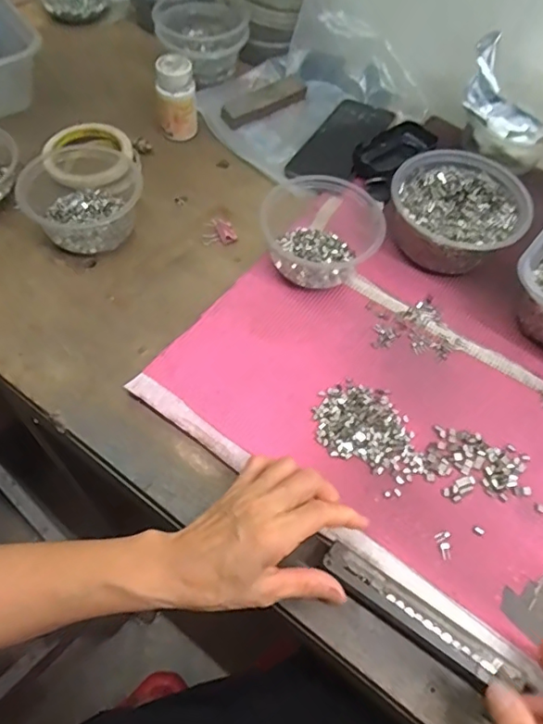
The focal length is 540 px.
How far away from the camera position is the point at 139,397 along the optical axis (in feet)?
1.519

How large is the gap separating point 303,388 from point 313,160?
0.330m

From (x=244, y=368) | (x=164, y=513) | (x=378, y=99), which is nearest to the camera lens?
(x=164, y=513)

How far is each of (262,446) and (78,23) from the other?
0.710 m

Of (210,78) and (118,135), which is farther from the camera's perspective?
(210,78)

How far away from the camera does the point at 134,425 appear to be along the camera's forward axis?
1.507ft

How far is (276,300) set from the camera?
518 millimetres

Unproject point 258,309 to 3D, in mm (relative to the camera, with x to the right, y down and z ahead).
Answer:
(-13, -50, 510)

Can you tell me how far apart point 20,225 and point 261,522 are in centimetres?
41.0

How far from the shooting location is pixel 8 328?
501 millimetres

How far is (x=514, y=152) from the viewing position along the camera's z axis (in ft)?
1.996

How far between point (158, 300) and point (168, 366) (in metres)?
0.082

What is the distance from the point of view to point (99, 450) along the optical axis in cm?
44.6

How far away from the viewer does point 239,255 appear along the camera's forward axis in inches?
22.36

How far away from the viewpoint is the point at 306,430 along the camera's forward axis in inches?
17.99

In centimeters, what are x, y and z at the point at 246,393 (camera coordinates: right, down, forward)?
(-2.1, 2.7, 47.0)

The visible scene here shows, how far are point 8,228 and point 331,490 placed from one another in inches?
16.89

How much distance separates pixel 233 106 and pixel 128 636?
896mm

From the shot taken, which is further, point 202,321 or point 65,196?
point 65,196

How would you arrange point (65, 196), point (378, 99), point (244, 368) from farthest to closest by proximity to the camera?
point (378, 99)
point (65, 196)
point (244, 368)

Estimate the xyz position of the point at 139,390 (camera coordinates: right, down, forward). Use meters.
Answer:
(-0.114, 0.024, 0.464)

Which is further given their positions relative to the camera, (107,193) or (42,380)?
(107,193)

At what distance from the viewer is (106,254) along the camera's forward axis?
1.806 feet
